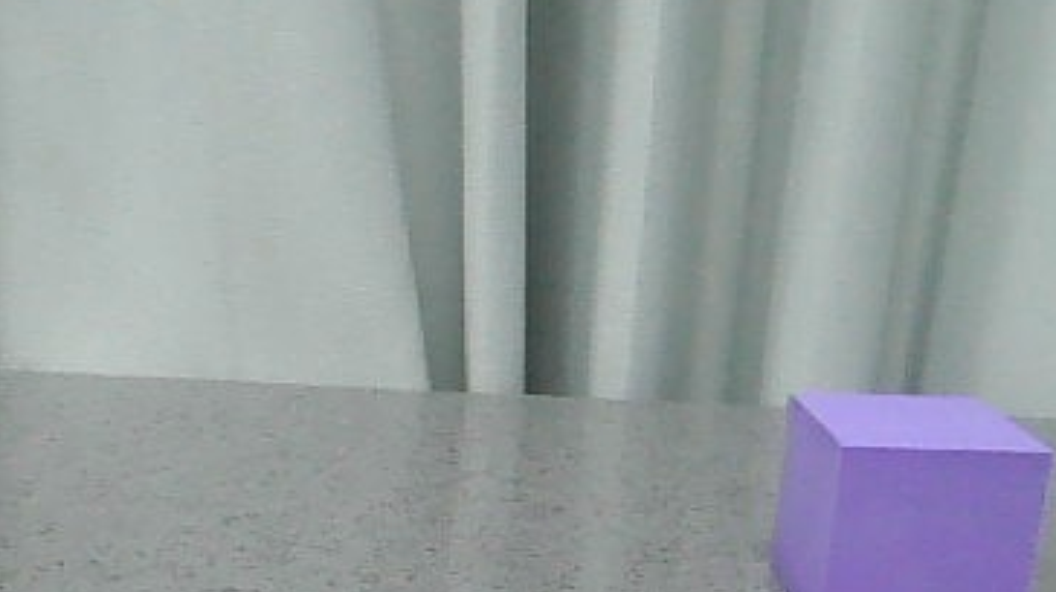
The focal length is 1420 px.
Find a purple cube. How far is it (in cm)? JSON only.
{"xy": [915, 497], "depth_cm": 40.1}
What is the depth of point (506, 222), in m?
0.644
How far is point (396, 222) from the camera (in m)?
0.644
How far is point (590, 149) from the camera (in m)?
0.658
